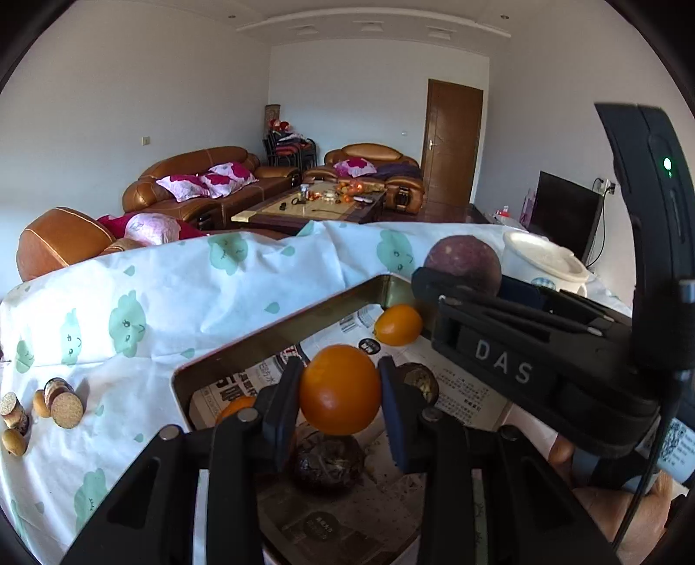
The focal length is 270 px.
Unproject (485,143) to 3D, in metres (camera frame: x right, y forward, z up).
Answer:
(2.267, 3.147, 2.389)

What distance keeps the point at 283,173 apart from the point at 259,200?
87.0 centimetres

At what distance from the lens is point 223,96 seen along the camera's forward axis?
2.534 meters

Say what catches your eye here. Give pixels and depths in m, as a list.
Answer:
- orange fruit (340,390): 0.098 m

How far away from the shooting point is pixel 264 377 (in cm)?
18.1

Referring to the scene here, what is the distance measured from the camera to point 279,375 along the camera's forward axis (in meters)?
0.186

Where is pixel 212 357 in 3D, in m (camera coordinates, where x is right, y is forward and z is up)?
(-0.078, 0.148, -0.037)

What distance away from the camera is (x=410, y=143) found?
3529 mm

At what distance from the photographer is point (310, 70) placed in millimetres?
3099

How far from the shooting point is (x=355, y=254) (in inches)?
10.43

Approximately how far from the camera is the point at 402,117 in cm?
333.5

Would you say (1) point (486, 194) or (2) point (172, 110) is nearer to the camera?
(2) point (172, 110)

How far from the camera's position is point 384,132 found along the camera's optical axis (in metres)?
3.508

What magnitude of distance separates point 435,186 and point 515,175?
168.3 cm

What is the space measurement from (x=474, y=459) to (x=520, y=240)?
0.768 feet

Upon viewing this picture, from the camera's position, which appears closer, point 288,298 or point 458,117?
point 288,298

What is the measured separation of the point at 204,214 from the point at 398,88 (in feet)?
11.367

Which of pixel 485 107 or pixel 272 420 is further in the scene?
pixel 485 107
